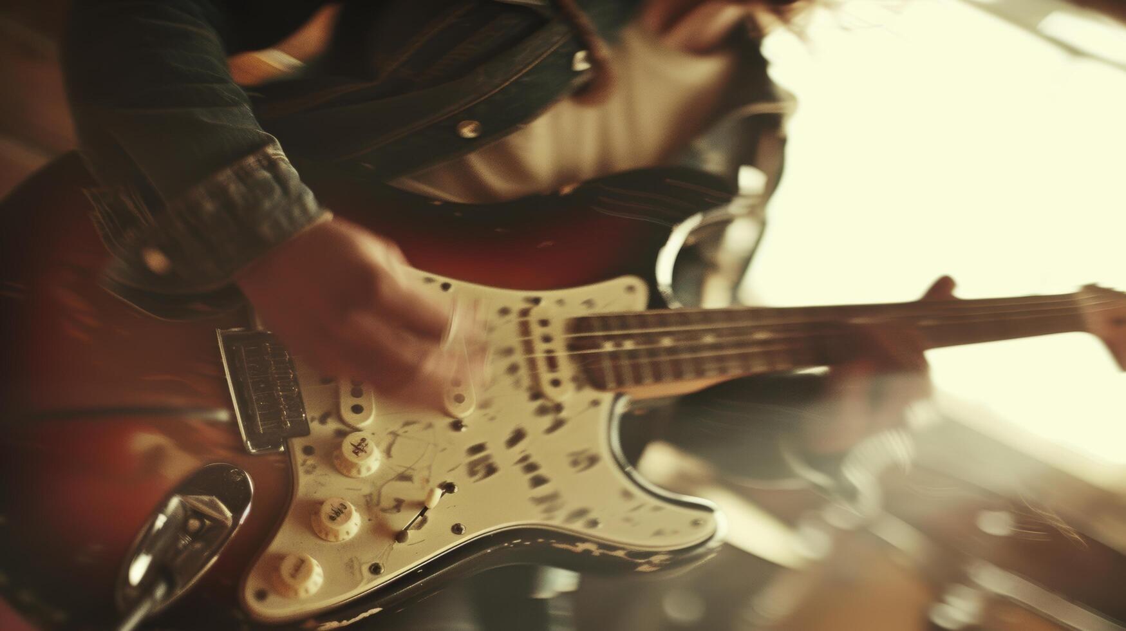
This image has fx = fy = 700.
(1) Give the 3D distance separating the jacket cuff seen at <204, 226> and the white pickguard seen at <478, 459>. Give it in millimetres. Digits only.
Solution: 218
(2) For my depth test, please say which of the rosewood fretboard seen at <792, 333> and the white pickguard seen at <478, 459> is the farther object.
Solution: rosewood fretboard
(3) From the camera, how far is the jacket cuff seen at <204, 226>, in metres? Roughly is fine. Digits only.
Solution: 0.40
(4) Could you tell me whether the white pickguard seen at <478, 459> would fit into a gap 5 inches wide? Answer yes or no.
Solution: no
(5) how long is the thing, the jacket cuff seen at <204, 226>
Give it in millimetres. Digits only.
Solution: 118
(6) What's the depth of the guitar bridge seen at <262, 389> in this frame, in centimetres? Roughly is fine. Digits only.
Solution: 41
